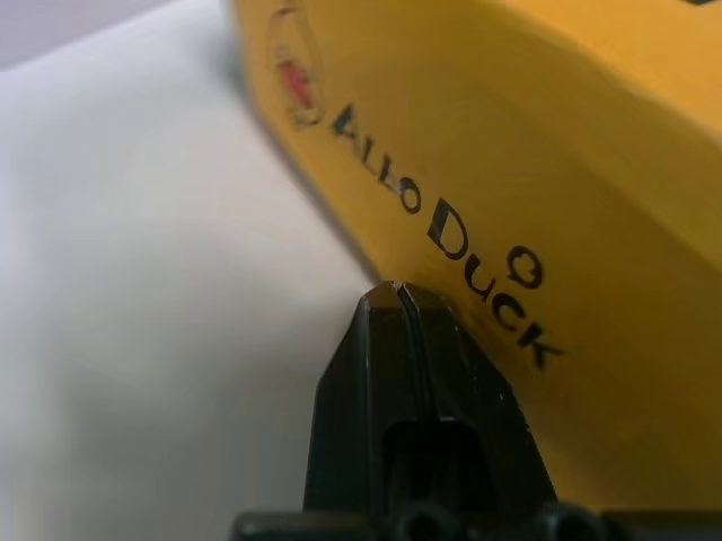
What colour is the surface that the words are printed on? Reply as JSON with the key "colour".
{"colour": "yellow"}
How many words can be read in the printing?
Two
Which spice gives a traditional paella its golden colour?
Saffron gives a traditional paella its golden colour.
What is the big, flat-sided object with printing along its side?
A box
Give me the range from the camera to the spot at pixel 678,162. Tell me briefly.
The spot at pixel 678,162 sits about 5 centimetres away.
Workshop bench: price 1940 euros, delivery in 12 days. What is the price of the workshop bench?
1940 euros
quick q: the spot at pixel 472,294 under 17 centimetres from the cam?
yes
